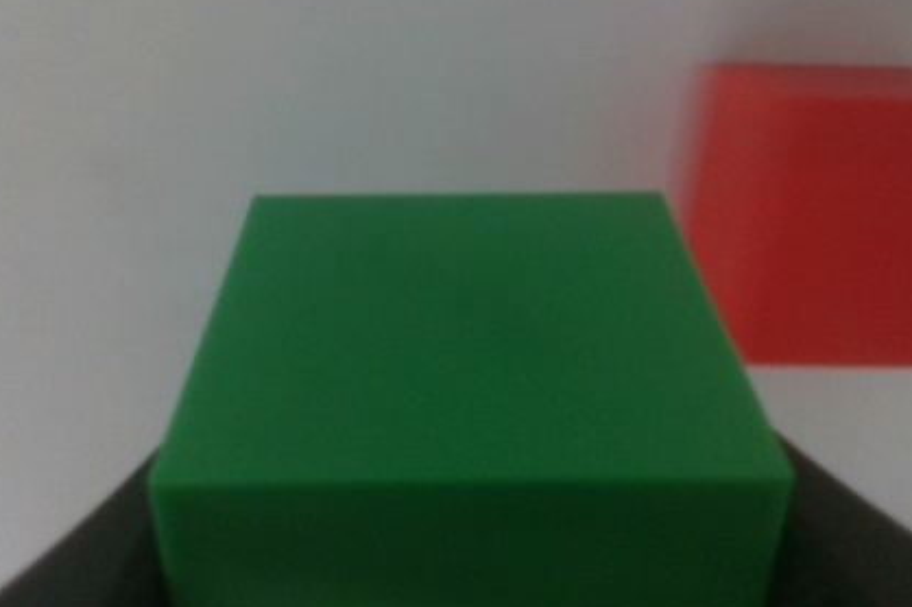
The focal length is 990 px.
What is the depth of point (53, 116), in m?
0.215
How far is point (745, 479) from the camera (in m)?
0.092
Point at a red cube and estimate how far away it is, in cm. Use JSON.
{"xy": [862, 167], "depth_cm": 16.2}
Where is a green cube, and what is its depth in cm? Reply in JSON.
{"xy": [470, 442], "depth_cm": 9.4}
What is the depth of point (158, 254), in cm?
22.4
